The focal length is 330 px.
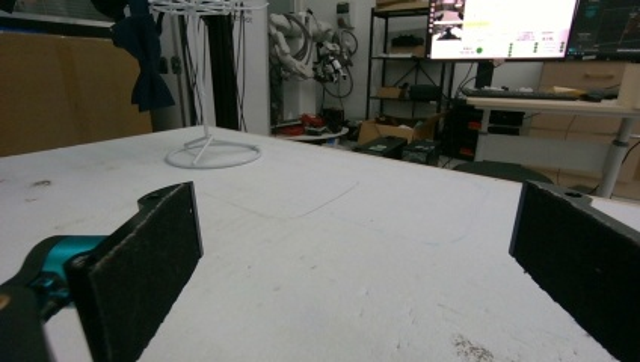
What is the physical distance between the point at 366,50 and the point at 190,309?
3.412 m

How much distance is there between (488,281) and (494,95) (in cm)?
139.2

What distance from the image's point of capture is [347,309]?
188 millimetres

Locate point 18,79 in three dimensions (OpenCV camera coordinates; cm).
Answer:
(-121.2, -41.2, 131.1)

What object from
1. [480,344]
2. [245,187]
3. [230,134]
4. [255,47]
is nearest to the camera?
[480,344]

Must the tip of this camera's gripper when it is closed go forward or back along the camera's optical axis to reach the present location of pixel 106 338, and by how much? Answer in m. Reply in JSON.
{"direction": "back", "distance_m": 0.058}

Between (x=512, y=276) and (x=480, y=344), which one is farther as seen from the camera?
(x=512, y=276)

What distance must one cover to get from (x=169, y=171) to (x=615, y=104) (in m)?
1.491

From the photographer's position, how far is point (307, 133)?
316.8 cm

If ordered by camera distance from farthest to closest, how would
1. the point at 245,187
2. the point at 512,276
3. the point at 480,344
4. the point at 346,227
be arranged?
the point at 245,187 > the point at 346,227 > the point at 512,276 > the point at 480,344

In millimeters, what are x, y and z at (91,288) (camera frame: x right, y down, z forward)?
(-37, 17, 52)

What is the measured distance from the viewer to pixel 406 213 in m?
0.310

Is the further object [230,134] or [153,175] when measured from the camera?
[230,134]

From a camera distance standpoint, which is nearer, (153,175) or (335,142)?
(153,175)

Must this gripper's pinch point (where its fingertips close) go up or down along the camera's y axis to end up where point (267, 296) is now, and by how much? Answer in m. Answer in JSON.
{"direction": "down", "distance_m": 0.062}

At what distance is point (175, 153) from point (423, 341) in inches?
17.54

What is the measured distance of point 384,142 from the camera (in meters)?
1.822

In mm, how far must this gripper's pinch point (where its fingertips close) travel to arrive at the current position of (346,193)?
244

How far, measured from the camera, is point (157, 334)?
17.0 centimetres

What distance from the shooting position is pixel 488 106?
128.7 cm

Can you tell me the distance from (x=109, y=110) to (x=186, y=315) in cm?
173.6

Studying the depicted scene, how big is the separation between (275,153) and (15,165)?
351 mm

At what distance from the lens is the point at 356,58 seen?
332.3 cm

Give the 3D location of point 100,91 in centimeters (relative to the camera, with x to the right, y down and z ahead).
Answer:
(-103.2, -42.5, 152.8)

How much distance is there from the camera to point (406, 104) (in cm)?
322.2

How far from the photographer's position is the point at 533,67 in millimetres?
2476

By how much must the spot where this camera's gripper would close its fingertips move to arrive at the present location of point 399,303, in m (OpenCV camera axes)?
(0.038, 0.064, 0.081)
